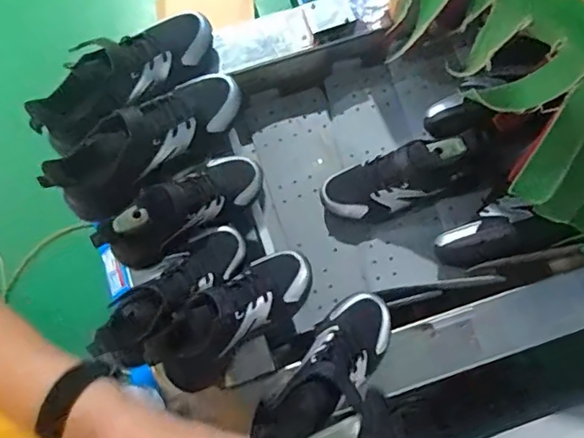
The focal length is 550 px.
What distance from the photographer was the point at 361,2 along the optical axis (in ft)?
2.784

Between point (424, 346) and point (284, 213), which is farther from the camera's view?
point (284, 213)

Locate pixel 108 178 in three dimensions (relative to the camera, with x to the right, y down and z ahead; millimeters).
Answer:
(-242, -54, 720)

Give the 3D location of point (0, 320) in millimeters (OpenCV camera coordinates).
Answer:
(-206, 72, 386)

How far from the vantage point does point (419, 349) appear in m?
0.749

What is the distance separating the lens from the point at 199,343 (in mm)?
656

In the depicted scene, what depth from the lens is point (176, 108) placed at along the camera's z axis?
0.758 metres

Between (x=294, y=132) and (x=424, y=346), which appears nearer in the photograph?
(x=424, y=346)

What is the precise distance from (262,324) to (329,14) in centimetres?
48.4

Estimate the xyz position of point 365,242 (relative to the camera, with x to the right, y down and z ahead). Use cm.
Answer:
(11.3, 3.6, 84.0)

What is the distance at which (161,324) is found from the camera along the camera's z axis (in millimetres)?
657

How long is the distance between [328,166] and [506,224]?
287 millimetres

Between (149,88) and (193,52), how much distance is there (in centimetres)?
9.0

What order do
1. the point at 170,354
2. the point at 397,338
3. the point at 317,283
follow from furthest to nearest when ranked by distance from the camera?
1. the point at 317,283
2. the point at 397,338
3. the point at 170,354

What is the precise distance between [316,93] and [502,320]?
0.466 m

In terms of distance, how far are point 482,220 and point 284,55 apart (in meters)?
0.397

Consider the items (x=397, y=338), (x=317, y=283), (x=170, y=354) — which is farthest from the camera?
(x=317, y=283)

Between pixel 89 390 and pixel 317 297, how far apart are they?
19.73 inches

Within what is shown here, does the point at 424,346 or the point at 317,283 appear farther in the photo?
the point at 317,283

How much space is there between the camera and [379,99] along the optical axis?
90.5 centimetres

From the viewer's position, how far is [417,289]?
76.8cm

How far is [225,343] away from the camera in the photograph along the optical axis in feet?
2.175

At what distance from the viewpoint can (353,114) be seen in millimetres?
903
